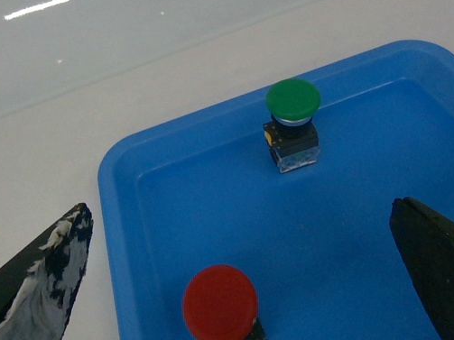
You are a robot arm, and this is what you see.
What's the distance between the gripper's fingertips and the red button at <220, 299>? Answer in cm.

~10.0 centimeters

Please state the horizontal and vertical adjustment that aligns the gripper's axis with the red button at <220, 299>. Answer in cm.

0.3 centimeters left / 9.3 centimeters down

